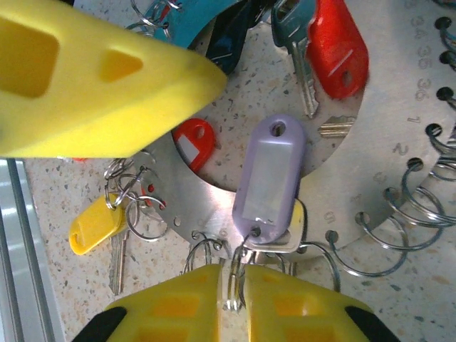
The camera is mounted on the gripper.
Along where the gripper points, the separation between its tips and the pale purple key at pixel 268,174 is 0.029 m.
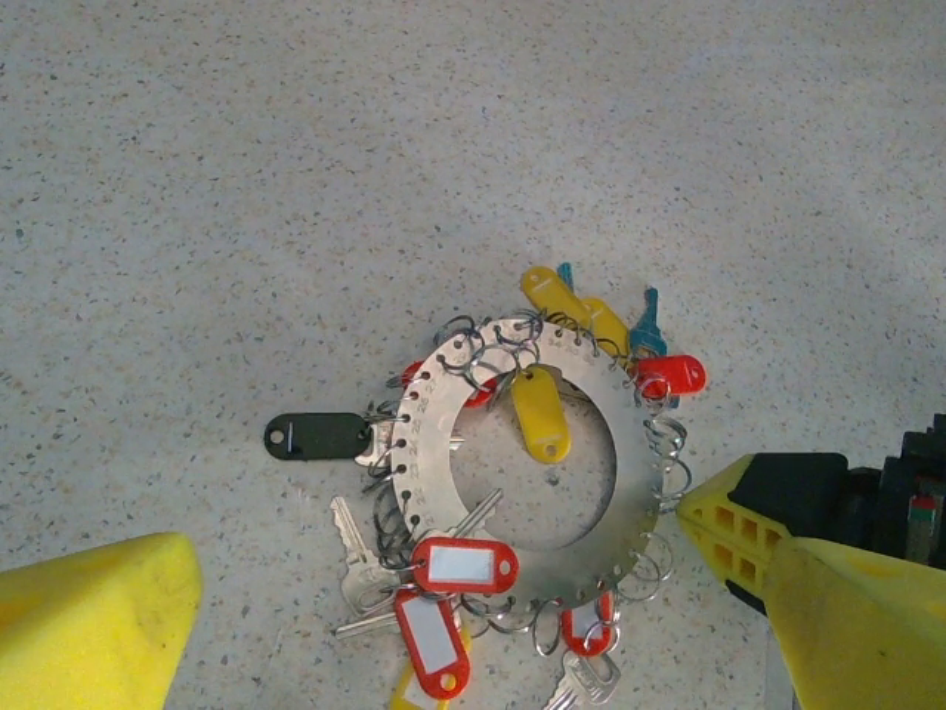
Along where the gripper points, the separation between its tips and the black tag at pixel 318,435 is 0.154 m.
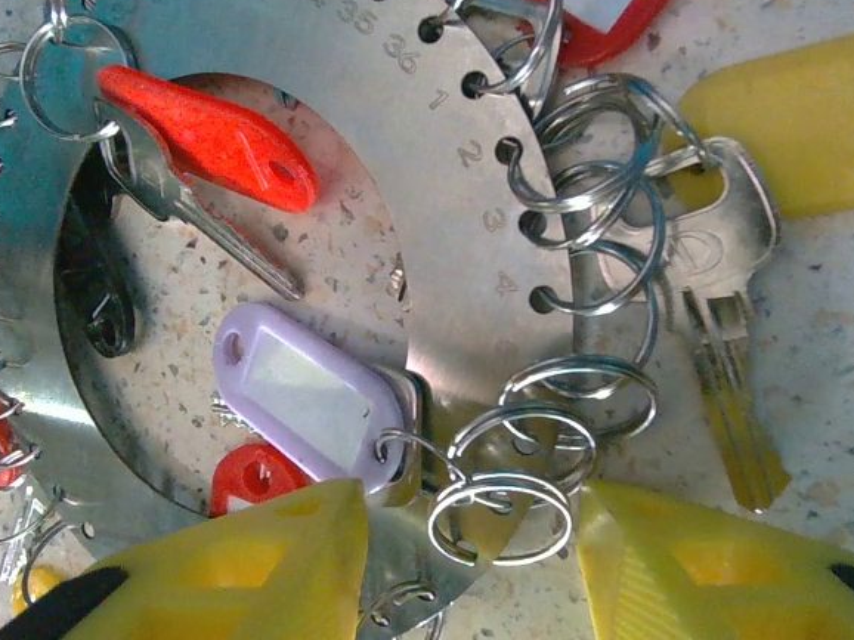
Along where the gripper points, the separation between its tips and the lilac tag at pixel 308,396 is 0.016 m.
